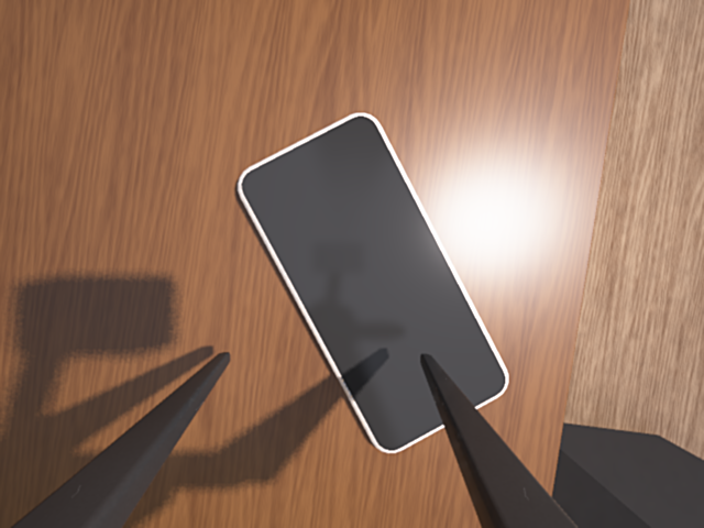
Operator: Report the depth value at the phone at (371, 277).
Robot: Depth: 0.156 meters.
Operator: How far does point (545, 23) lie from the point of view of this shot?
Robot: Estimated at 0.165 meters.
Operator: Please tell me the depth of point (132, 154) as seen from the camera.
Robot: It's roughly 0.158 meters from the lens.
Operator: Taking depth into account, what's the distance between point (696, 109) and the phone at (371, 277)?
Robot: The distance is about 1.610 meters.
Operator: I'd like the distance from the camera to point (303, 421).
Robot: Roughly 0.164 meters.
Operator: Length of the straight line joining point (132, 154) and point (303, 421)?
Robot: It's about 0.159 meters.
